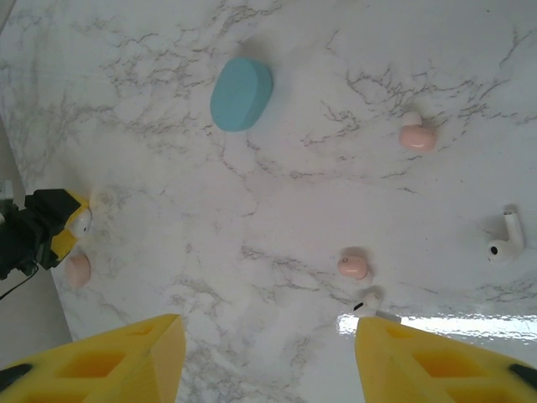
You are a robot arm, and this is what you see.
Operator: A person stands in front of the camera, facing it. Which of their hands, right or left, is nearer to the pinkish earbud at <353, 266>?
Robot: Left
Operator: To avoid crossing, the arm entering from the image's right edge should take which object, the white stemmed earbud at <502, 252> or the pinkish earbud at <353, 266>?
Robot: The white stemmed earbud
